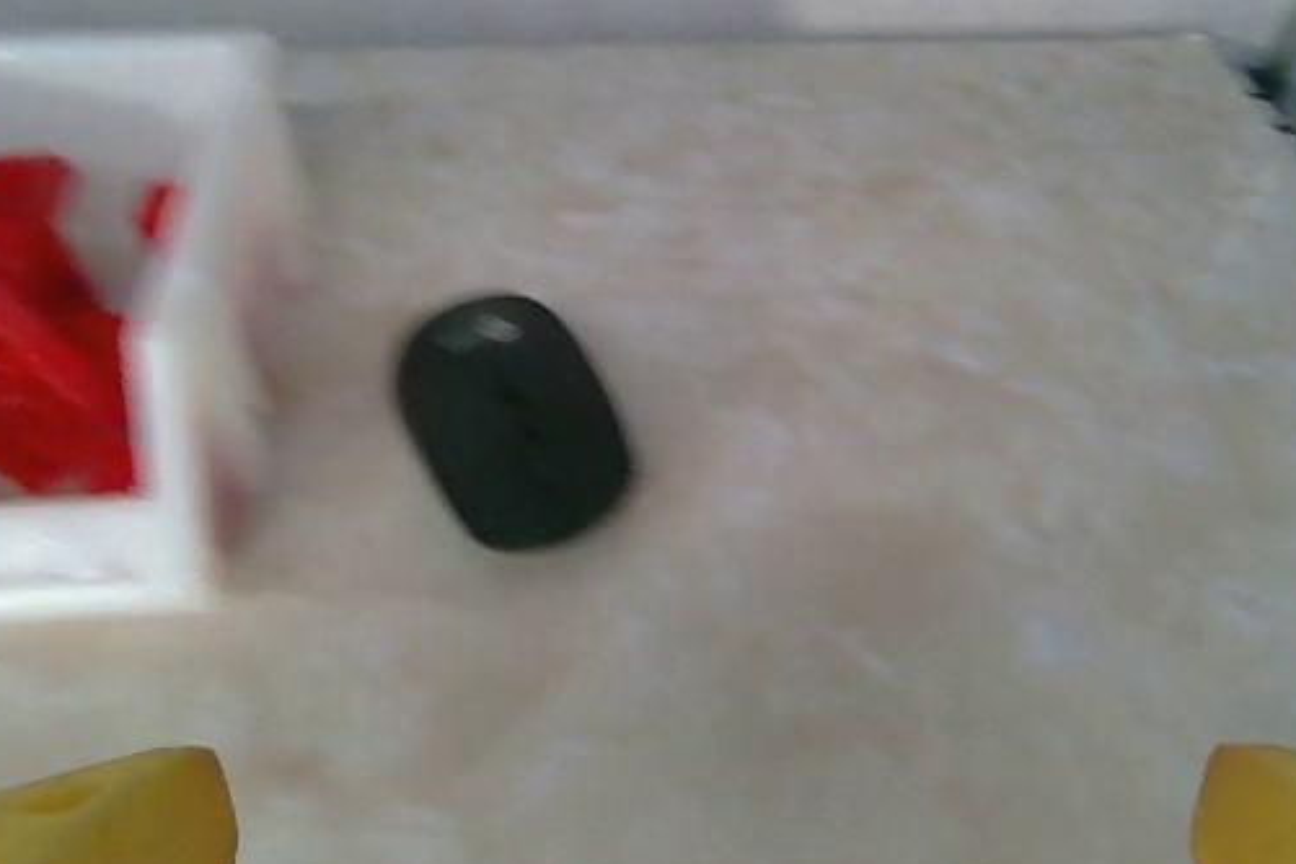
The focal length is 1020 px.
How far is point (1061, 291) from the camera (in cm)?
37.6
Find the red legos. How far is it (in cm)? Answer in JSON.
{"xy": [1, 366], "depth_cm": 27.2}
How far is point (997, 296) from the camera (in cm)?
37.3
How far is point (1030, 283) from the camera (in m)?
0.38
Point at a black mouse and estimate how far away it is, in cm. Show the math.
Position in the image: (513, 420)
Edge pixels: (427, 470), (596, 375)
Span in pixels = sqrt((596 - 427)^2 + (470 - 375)^2) = 194 px
Real span ≈ 5.6 cm
Depth = focal length * real span / span in pixels = 1020 * 5.6 / 194 = 29.4 cm
